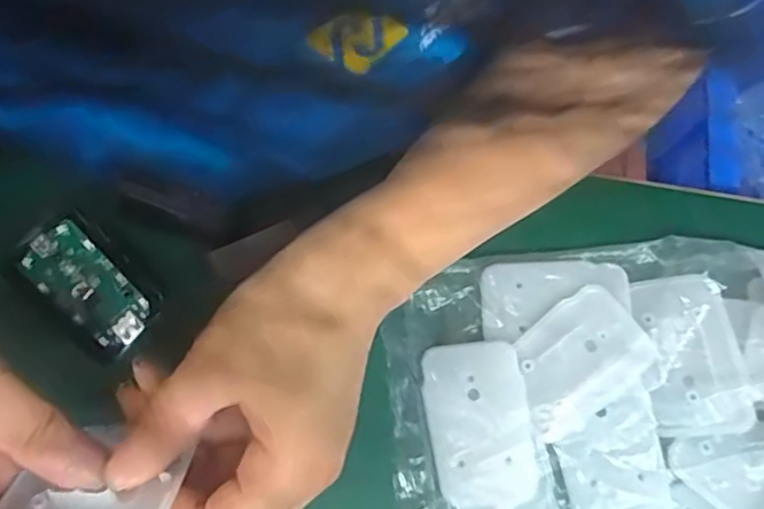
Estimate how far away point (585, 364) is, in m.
0.290
